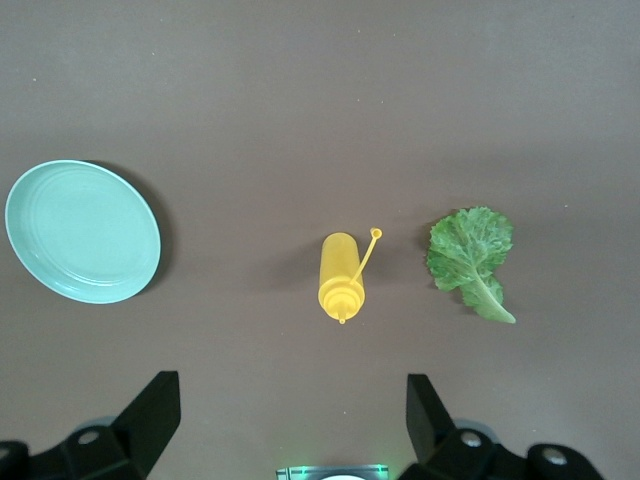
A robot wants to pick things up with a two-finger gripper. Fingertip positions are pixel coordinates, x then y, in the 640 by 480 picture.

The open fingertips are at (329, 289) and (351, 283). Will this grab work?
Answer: No

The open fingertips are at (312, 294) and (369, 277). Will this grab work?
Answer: Yes

